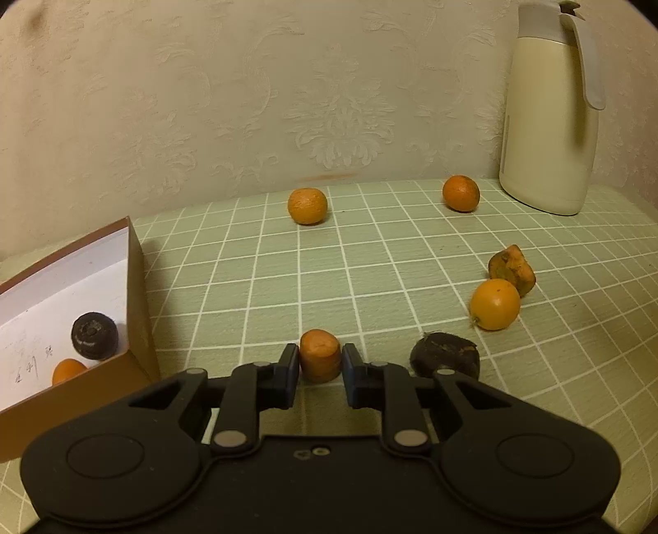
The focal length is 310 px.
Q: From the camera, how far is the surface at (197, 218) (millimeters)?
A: 344mm
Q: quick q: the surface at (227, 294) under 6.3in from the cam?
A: no
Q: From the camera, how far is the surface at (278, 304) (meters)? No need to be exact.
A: 0.22m
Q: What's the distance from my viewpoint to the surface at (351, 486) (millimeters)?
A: 47mm
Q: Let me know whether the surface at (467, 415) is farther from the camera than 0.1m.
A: no
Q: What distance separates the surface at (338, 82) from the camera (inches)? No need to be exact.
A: 13in
